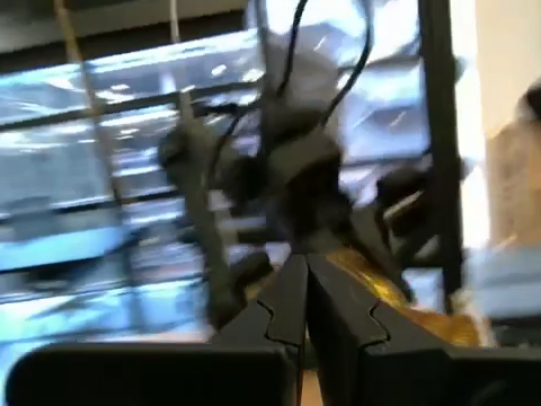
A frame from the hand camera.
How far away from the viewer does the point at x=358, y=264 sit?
27.3 centimeters.

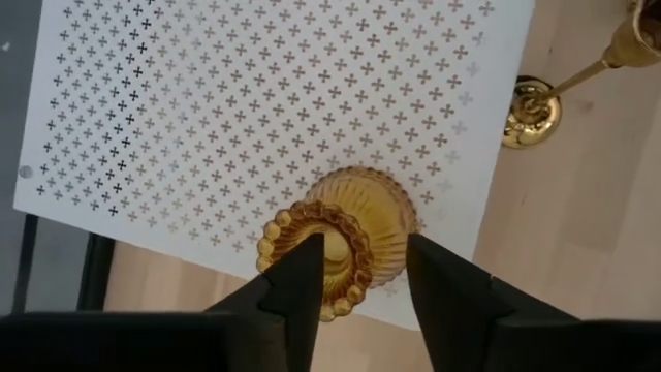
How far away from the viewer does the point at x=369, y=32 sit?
19.0 centimeters.

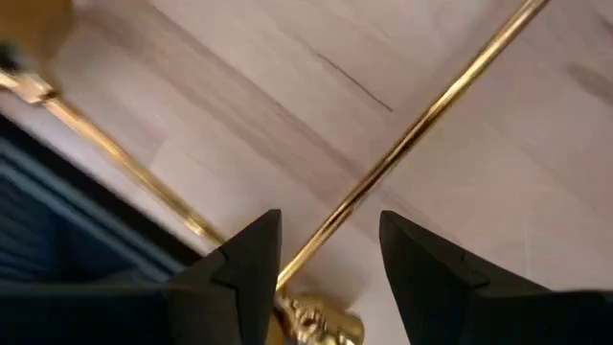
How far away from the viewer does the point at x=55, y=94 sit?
14.7 centimeters.

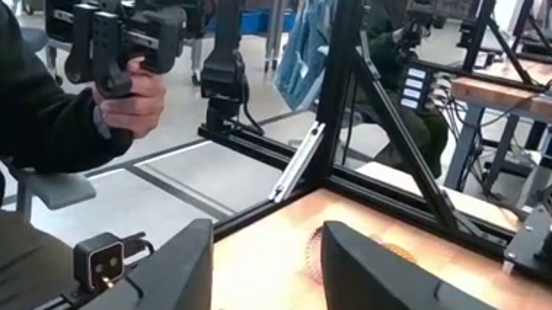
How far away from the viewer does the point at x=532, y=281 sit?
63.1 centimeters.

